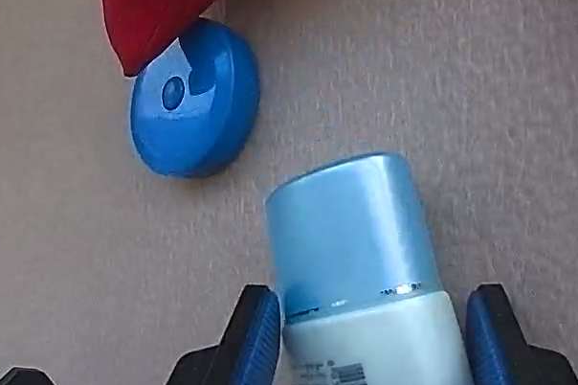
the depth at the light blue cap at [348, 235]? (Unit: cm) Reply in plain English.
Answer:
About 11 centimeters from the camera.
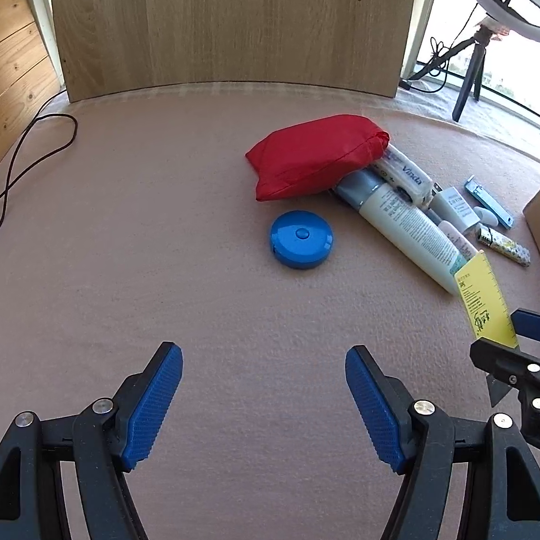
the depth at the blue round disc at [300, 237]? (Unit: cm) Reply in plain English.
Answer:
About 22 centimeters from the camera.
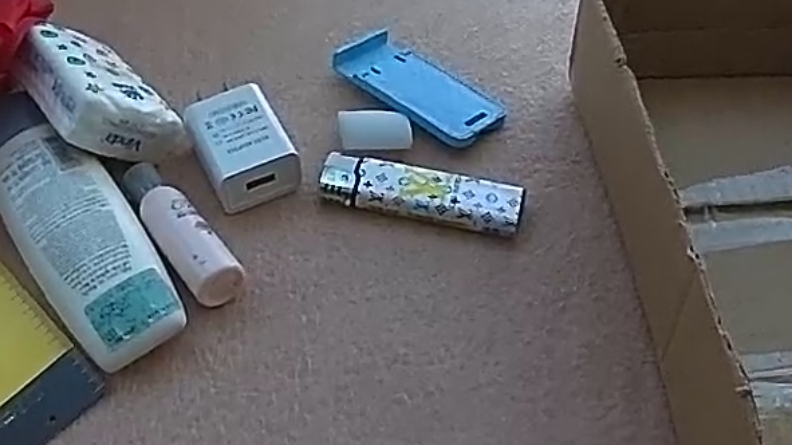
the depth at the white charger at [240, 141]? (Unit: cm) Reply in plain English.
Answer:
About 33 centimeters from the camera.
